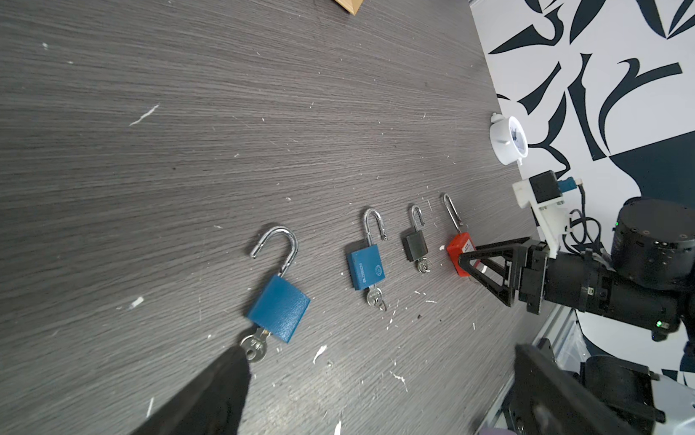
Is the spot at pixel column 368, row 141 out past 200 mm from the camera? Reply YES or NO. YES.
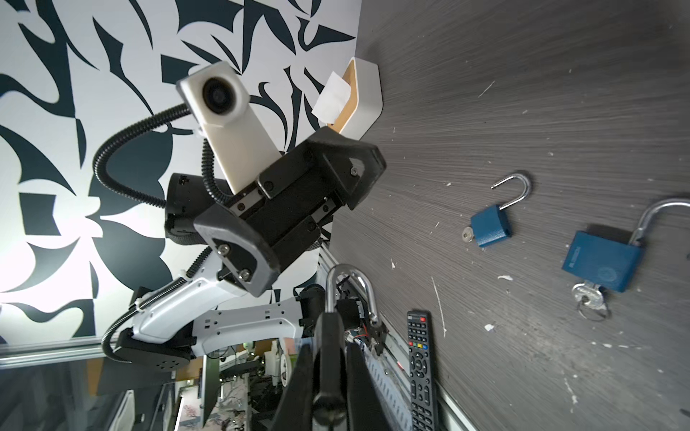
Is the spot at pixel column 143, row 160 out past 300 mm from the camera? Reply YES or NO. YES.
